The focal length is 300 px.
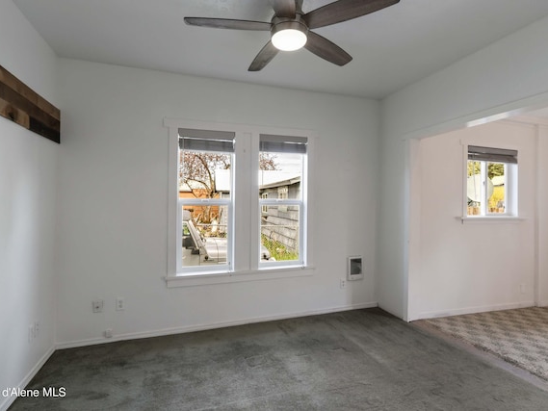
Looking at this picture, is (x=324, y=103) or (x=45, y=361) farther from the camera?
(x=324, y=103)

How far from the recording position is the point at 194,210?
345 cm

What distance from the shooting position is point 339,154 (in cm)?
395

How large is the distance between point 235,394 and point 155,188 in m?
2.09

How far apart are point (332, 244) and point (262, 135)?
1639 millimetres

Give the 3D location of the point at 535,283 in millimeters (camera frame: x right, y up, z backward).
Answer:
(3700, -1100, -4293)

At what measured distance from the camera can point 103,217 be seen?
305 cm

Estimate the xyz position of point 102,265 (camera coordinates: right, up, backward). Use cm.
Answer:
(-172, -60, -305)

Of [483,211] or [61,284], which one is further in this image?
[483,211]

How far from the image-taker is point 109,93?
307 cm

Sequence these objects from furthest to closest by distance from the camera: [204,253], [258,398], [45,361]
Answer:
[204,253] > [45,361] > [258,398]

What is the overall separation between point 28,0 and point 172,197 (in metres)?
1.88

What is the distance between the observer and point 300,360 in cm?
272

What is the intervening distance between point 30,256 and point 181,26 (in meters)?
2.20

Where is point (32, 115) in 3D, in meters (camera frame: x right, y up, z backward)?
(-1.86, 0.69, -2.34)

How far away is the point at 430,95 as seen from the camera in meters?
3.30

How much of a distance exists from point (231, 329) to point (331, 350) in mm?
1129

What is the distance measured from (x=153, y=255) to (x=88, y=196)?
86 cm

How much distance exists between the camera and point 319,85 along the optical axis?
11.8 feet

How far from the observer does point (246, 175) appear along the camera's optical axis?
139 inches

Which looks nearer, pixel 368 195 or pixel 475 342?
pixel 475 342

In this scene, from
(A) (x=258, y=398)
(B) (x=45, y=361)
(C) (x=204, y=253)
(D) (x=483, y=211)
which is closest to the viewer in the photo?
(A) (x=258, y=398)

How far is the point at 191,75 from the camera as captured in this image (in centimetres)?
332
